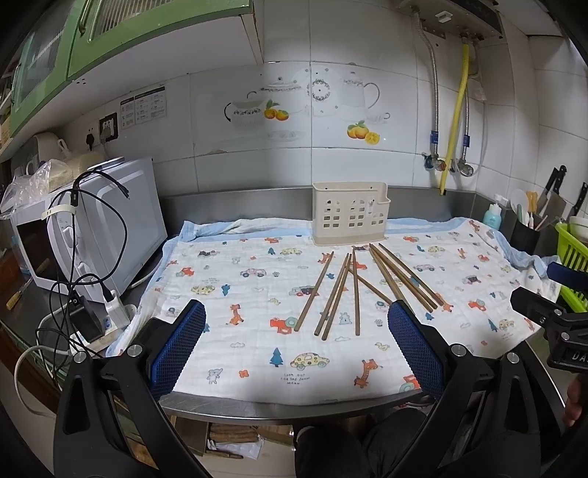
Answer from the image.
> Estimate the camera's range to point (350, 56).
46.2 centimetres
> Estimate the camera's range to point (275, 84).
49.3 centimetres
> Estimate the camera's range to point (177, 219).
61.4 centimetres
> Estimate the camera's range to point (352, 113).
54.4 centimetres
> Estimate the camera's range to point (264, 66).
46.7 centimetres
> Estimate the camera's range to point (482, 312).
30.8 centimetres
